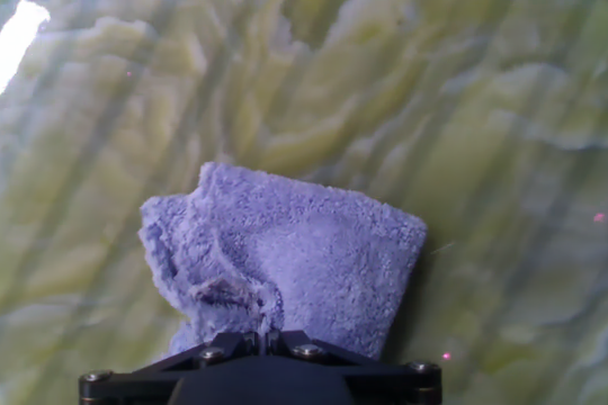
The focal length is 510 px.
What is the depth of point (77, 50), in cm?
28.1
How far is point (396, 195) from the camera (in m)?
0.278
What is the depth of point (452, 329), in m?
0.278
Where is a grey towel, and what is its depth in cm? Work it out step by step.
Position in the image: (283, 253)
Endpoints: (146, 258), (414, 262)
Apparent size = √((414 - 146)² + (262 - 258)²) = 268 px
Physical size ≈ 12.1 cm
Depth = focal length · physical size / apparent size = 510 · 12.1 / 268 = 23.0 cm
